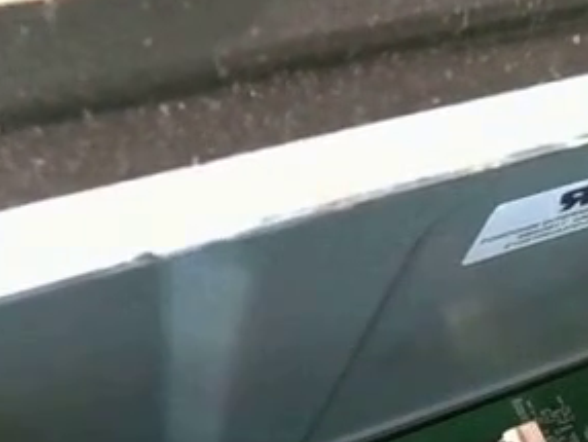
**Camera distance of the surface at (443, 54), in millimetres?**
It's roughly 57 mm from the lens.

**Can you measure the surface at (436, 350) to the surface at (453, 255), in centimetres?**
My estimate is 4.6 cm.

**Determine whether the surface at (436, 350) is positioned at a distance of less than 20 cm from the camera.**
yes

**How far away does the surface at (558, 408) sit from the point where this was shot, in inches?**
Somewhere near 8.1 in.

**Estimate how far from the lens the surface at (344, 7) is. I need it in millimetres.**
Looks like 56 mm.

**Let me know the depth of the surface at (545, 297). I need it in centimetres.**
The camera is 14.0 cm from the surface at (545, 297).

